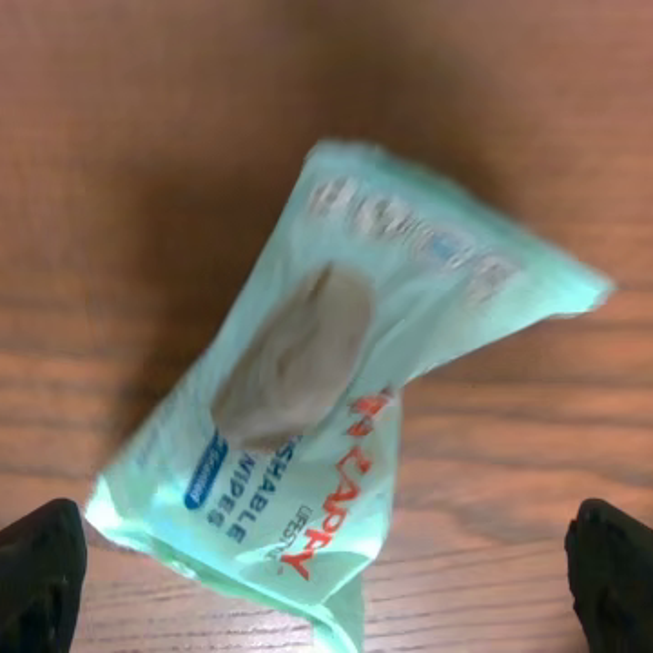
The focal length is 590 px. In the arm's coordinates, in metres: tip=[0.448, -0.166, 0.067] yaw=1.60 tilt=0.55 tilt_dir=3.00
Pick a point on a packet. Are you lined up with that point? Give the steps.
Packet: at (399, 278)
Spot straight below the gripper: (302, 497)
Offset right in the image ≈ 0.021 m
Offset up in the image ≈ 0.047 m
Image right, in the arm's axes = (cos(yaw), sin(yaw)) = (cos(1.60), sin(1.60)) = (-0.029, 1.000)
Image up, in the arm's axes = (-sin(yaw), cos(yaw)) = (-1.000, -0.029)
Move = offset right × image right + offset up × image up = 0.021 × (-0.029, 1.000) + 0.047 × (-1.000, -0.029) = (-0.048, 0.020) m
New position = tip + move = (0.448, -0.166) + (-0.048, 0.020) = (0.400, -0.146) m
Distance to move = √((-0.048)² + 0.020²) = 0.052 m
Lined up (within 0.02 m)? 0.052 ≥ 0.02, so no
